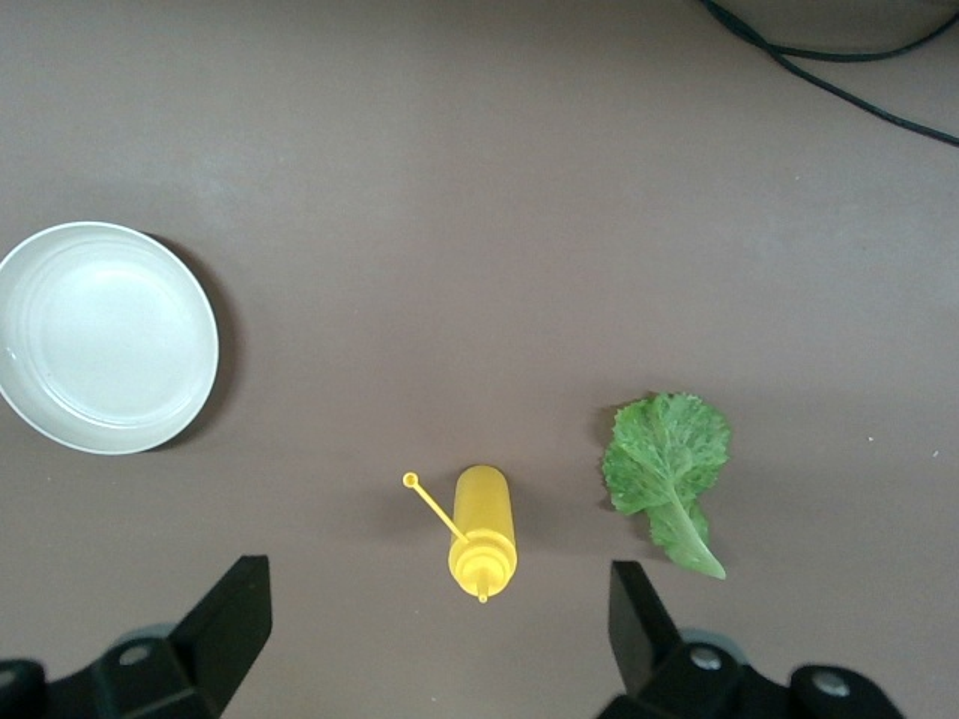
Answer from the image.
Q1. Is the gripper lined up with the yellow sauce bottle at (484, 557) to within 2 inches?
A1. no

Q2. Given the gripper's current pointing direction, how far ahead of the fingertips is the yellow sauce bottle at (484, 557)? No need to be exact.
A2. 8 inches

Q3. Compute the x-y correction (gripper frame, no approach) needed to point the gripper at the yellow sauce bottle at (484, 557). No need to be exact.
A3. right 1 inch, then down 4 inches

